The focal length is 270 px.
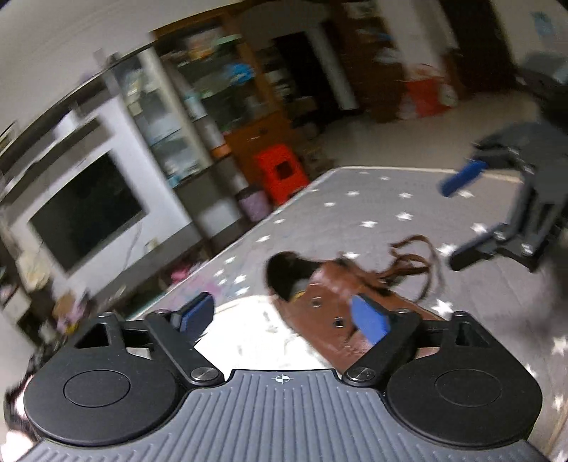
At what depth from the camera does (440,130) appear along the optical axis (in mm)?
2252

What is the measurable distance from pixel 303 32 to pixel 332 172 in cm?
441.8

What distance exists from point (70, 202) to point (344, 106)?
4412 millimetres

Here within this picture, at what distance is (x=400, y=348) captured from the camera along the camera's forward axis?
6.6 cm

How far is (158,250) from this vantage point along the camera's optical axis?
6.869ft

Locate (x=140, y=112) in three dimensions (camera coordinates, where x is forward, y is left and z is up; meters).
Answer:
(1.581, 1.034, 0.886)

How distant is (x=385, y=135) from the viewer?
9.247ft

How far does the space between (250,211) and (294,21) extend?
3.685 metres

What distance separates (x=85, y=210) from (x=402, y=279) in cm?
233.9

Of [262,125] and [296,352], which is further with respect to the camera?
[262,125]

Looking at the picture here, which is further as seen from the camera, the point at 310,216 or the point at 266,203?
the point at 266,203

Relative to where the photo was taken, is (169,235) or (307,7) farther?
(307,7)

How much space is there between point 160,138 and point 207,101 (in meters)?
0.746

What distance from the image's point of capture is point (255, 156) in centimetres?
233.7

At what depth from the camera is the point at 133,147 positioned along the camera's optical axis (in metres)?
1.886

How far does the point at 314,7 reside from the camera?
341.8 cm

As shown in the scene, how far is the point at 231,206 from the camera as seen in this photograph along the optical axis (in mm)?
2313

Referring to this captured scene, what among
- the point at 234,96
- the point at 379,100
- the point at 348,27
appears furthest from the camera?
the point at 379,100

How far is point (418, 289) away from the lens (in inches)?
10.52

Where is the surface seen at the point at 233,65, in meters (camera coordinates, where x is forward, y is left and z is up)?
(2.213, 0.486, 1.666)

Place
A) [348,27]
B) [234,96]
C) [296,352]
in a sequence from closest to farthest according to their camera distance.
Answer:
[296,352] < [234,96] < [348,27]

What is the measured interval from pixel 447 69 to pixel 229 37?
2904 millimetres

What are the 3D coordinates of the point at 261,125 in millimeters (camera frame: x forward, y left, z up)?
(2382, 201, 1033)
